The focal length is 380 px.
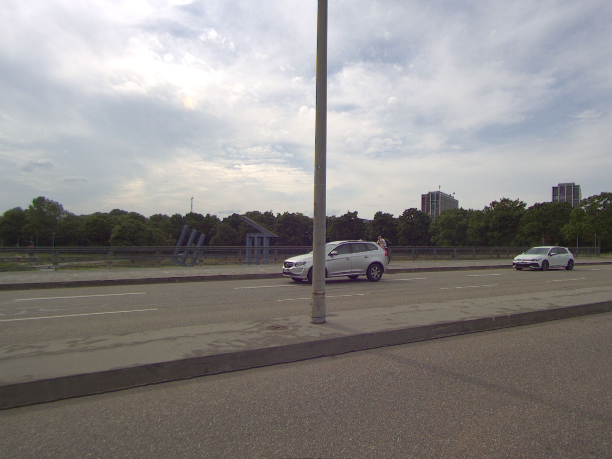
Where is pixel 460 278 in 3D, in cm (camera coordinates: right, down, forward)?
(611, 186, 1487)

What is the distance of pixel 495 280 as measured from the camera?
44.9 ft

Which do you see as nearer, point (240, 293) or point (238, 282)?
point (240, 293)

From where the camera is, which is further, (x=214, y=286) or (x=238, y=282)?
(x=238, y=282)

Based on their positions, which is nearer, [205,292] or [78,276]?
[205,292]

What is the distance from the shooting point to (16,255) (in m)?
16.6

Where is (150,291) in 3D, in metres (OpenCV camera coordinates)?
(-4.39, 1.67, 10.60)

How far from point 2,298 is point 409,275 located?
561 inches

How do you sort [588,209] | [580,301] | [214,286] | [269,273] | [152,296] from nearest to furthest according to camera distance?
[580,301]
[152,296]
[214,286]
[269,273]
[588,209]

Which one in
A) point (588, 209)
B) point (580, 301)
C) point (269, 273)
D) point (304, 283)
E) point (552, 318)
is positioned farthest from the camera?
point (588, 209)

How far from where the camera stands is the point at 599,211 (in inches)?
2526

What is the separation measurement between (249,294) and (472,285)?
703 centimetres

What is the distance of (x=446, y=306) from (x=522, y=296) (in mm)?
2357

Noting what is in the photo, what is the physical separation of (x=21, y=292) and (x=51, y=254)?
7.95 metres

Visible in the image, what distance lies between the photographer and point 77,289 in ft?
36.1

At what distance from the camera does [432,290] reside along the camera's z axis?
34.7 feet

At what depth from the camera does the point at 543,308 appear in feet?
22.4

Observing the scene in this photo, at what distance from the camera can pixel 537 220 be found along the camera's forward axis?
239 ft

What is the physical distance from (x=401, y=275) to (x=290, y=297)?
28.4 ft

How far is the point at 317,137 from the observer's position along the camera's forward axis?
5.46m

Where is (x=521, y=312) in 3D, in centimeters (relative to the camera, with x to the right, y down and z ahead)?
(375, 138, 653)

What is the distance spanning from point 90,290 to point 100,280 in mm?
3416

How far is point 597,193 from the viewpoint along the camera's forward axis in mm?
63648
